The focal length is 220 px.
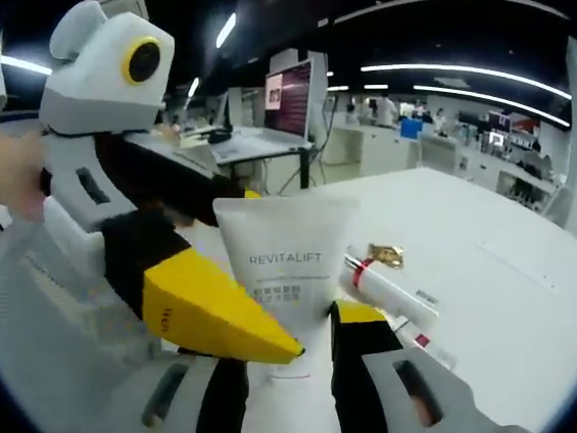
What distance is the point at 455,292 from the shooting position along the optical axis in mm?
244

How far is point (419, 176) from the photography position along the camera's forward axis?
31.24 inches

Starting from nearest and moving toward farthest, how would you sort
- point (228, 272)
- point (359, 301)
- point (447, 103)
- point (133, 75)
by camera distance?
point (133, 75) → point (359, 301) → point (228, 272) → point (447, 103)

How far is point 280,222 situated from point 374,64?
584.5 cm

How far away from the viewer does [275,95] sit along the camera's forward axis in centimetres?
68.5

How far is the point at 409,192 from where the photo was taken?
619 millimetres

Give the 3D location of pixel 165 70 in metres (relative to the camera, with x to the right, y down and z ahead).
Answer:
(-0.074, -0.086, 0.093)

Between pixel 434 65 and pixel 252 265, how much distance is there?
5.524 meters

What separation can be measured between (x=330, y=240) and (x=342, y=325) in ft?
0.128

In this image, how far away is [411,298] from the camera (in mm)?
210

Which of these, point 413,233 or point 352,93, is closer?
point 413,233

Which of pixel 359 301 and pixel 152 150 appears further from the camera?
pixel 359 301

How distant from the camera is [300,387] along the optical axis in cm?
16.2

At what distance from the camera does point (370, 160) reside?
2.751 metres

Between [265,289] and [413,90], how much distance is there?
242.59 inches

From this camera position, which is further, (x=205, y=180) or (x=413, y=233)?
(x=413, y=233)

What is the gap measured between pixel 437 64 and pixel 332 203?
5.481 m

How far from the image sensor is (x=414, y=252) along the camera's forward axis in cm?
34.6

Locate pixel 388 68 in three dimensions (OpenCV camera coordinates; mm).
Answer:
(2507, -3665, 4069)

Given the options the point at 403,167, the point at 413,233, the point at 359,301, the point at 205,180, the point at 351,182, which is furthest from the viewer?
the point at 403,167

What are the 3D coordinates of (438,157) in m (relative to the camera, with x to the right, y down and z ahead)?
(1.319, -0.504, 1.523)

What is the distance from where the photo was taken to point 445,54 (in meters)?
2.477

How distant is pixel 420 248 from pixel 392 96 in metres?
5.662
